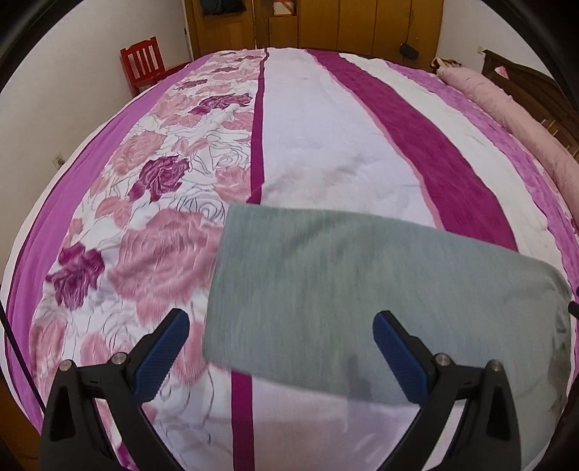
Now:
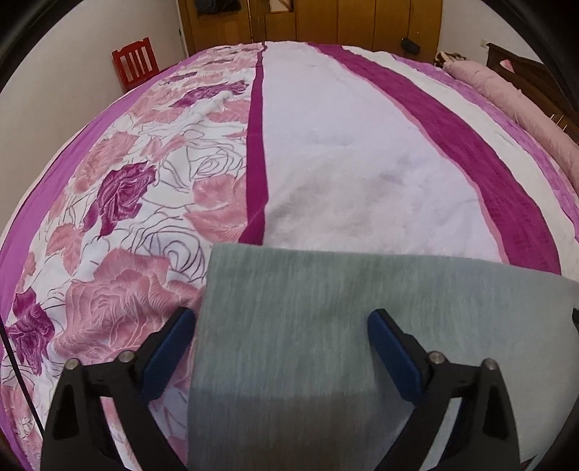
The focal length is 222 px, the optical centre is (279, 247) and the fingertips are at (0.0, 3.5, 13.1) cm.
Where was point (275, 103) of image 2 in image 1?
[272, 113]
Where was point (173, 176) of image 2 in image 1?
[202, 166]
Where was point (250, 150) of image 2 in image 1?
[253, 151]
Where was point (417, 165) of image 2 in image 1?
[370, 161]
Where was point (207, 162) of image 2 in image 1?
[224, 158]
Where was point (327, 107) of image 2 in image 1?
[310, 119]
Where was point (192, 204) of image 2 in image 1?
[216, 183]
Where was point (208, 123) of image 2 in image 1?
[223, 130]
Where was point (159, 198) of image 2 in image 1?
[194, 179]
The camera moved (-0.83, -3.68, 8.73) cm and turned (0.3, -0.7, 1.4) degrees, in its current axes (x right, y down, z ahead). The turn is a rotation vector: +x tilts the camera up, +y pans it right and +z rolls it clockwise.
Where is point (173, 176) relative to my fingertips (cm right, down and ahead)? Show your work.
Same point in image 1: (202, 166)
Lens distortion: noticeable, but triangulation still works here
Corrected for the turn = (202, 166) rotated by (-0.3, 0.7, -1.4) degrees = (203, 170)
Parallax in x = 203 − 173 = 30 px
Pixels from centre = 203 − 279 = -76 px
Depth = (focal length × move right − pixels from centre × move ahead) ÷ parallax = (222 × (-0.83) − (-76) × 8.73) ÷ 30 = (-184.26 − (-663.48)) ÷ 30 = 479.22 ÷ 30 = 16.0 cm
Right of the camera ≈ -8.6 cm
Down from the camera ≈ -5.8 cm
From the fingertips = (right, down, depth) − fingertips = (-8.6, -5.8, 16.0) − (0.0, 3.5, 13.1) = (-8.6, -9.3, 2.9) cm
Is that point where the fingertips would close? no
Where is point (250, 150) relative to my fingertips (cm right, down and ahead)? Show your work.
Same point in image 1: (253, 151)
Lens distortion: small
Corrected for the turn = (253, 151) rotated by (-0.3, 0.7, -1.4) degrees = (253, 153)
Parallax in x = 253 − 250 = 3 px, too small to triangulate
Depth by eye ≈ 17.2 cm
Right of the camera ≈ -2.5 cm
Down from the camera ≈ -8.1 cm
From the fingertips = (right, down, depth) − fingertips = (-2.5, -8.1, 17.2) − (0.0, 3.5, 13.1) = (-2.5, -11.6, 4.1) cm
Is that point where the fingertips would close? no
